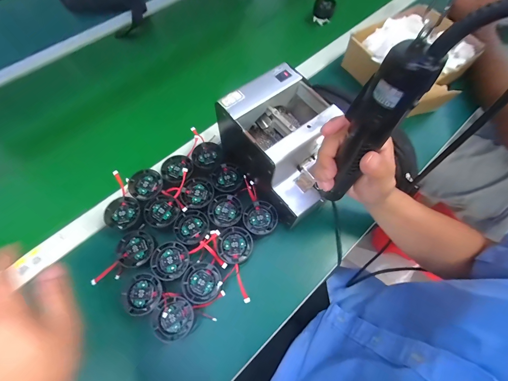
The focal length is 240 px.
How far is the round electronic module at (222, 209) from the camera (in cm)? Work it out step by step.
Edges: (207, 211), (242, 211)
Real size: about 5.5 cm
Apparent size = 242 - 207 = 35 px
Depth = focal length * real size / apparent size = 240 * 5.5 / 35 = 37.7 cm
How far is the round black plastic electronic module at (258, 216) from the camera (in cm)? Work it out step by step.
Edges: (242, 219), (278, 219)
Real size: about 5.7 cm
Apparent size = 278 - 242 = 36 px
Depth = focal length * real size / apparent size = 240 * 5.7 / 36 = 38.0 cm
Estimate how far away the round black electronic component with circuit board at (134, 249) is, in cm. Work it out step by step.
Edges: (116, 248), (155, 248)
Real size: about 5.8 cm
Apparent size = 155 - 116 = 39 px
Depth = focal length * real size / apparent size = 240 * 5.8 / 39 = 35.7 cm
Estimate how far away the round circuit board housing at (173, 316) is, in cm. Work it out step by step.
Edges: (173, 296), (173, 341)
Real size: about 5.9 cm
Apparent size = 341 - 296 = 45 px
Depth = focal length * real size / apparent size = 240 * 5.9 / 45 = 31.5 cm
